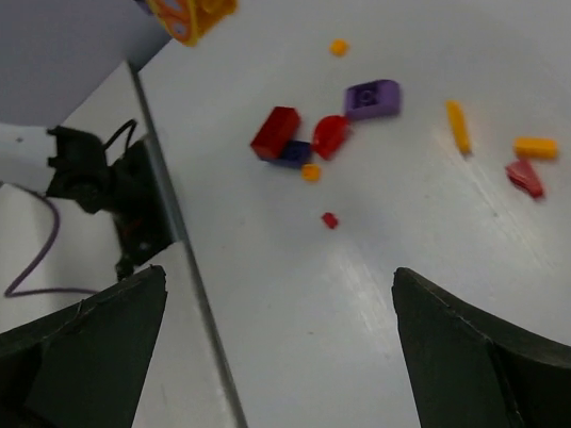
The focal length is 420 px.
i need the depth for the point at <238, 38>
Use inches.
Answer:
About 24.5 in.
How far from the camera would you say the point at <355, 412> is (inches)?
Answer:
Looks like 15.0 in.
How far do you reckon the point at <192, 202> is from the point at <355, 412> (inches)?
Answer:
approx 13.3 in
